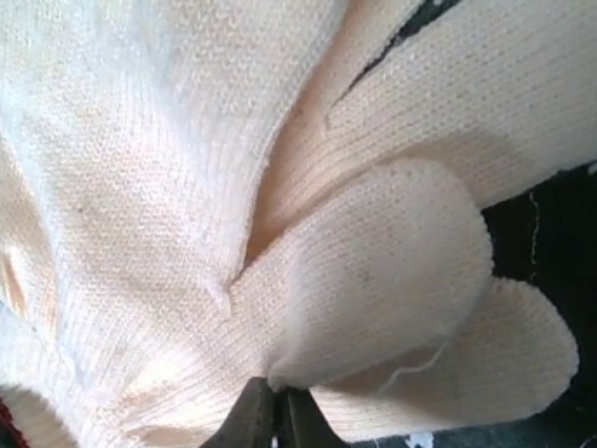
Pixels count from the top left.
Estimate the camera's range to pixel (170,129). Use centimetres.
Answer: 13.3
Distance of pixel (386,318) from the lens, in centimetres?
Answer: 11.9
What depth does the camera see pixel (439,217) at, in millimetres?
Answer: 111
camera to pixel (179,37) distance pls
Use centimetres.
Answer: 11.9
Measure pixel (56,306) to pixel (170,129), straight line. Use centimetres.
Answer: 6.5
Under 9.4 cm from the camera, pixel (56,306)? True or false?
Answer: false
